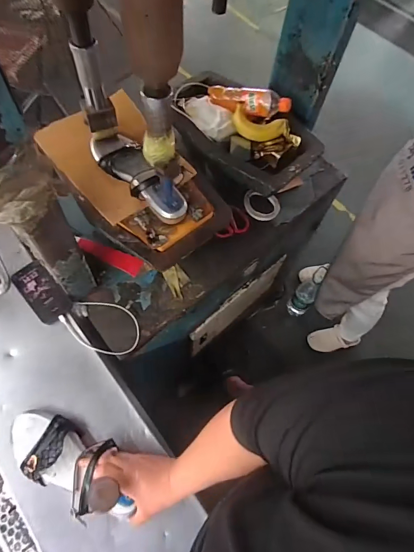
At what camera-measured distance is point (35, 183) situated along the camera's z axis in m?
0.472

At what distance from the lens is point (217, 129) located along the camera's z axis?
2.883ft

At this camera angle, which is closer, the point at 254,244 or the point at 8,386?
the point at 8,386

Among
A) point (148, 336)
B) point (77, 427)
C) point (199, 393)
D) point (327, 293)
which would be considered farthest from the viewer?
point (199, 393)

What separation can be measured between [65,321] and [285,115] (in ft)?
2.464

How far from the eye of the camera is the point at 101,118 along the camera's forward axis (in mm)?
692

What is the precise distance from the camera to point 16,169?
0.438 m

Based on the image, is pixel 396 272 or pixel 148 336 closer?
pixel 148 336

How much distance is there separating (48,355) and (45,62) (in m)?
1.680

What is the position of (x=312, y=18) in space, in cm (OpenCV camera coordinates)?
(24.7, -60.2, 80.4)

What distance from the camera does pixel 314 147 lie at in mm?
889

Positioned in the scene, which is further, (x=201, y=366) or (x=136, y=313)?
(x=201, y=366)

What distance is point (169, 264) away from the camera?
0.707 metres

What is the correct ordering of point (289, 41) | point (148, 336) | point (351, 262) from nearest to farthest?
1. point (148, 336)
2. point (289, 41)
3. point (351, 262)

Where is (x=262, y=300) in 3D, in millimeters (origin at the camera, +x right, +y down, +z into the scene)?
(258, 113, 1603)

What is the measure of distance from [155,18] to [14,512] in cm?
78.7

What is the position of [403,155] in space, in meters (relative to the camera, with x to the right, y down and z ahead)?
(0.500, -0.306, 0.875)

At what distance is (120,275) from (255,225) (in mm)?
379

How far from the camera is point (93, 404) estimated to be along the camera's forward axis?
66.7 centimetres

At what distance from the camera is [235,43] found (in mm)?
2014

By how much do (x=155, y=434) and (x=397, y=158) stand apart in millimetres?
885

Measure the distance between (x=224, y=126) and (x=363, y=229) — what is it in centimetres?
50.9

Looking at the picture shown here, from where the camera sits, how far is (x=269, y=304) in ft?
5.331
